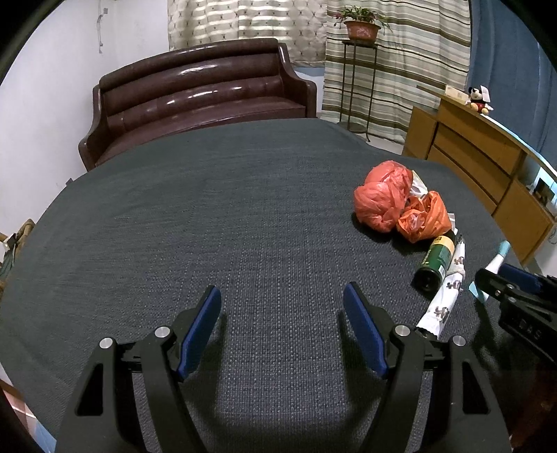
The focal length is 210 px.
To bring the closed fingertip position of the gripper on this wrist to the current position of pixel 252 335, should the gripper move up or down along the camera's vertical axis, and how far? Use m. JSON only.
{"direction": "down", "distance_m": 0.026}

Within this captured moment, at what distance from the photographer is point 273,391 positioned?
3.70 inches

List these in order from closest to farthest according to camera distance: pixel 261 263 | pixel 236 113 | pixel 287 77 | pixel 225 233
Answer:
1. pixel 261 263
2. pixel 225 233
3. pixel 236 113
4. pixel 287 77

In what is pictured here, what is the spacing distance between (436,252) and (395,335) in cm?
10.2

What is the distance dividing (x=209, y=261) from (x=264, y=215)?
0.066 m

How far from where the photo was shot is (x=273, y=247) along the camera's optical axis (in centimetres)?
16.6

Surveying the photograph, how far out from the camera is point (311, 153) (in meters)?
0.288

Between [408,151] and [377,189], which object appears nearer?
[377,189]

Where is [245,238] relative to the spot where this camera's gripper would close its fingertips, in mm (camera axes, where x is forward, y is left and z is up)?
(43, 29, 31)

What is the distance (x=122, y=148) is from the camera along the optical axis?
1.084m

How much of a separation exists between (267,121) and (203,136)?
14.7cm

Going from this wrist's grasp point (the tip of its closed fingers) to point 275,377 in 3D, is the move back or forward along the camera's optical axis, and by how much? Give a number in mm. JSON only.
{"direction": "back", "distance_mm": 31}

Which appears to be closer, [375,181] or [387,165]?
[375,181]

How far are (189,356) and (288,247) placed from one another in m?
0.115

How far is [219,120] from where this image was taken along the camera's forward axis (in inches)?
50.10

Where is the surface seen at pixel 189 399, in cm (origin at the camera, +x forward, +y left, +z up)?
(8.6, 5.3, -9.4)

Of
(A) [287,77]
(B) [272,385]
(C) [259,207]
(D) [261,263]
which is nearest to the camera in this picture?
(B) [272,385]

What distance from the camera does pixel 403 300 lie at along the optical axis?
0.426ft

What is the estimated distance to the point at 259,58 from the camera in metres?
1.439

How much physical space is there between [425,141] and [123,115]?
7.851 feet

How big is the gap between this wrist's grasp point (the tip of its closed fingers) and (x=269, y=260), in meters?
0.033

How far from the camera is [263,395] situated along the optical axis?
0.302 feet

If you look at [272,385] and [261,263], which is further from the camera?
[261,263]

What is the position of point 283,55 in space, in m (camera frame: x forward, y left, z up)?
(1.449, -0.012, 1.634)

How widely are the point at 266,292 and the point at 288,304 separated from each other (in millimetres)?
17

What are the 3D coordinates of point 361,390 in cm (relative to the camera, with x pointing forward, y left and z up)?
(9.1, -4.5, -8.8)

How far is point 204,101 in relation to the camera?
56.71 inches
